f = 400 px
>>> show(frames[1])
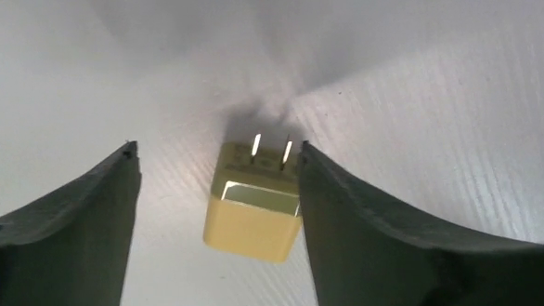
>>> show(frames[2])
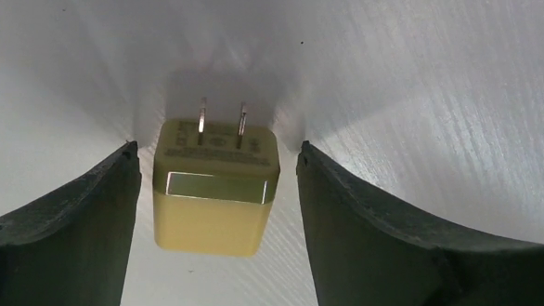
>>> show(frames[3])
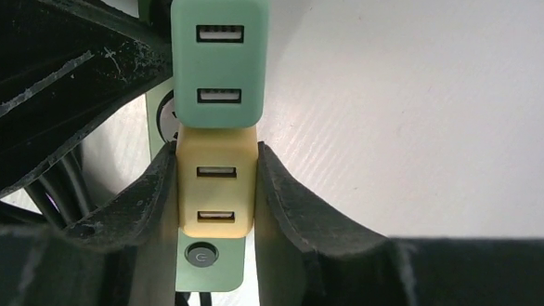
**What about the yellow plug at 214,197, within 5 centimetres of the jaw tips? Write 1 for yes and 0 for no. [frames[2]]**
1

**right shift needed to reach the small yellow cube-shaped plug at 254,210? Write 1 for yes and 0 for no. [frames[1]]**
1

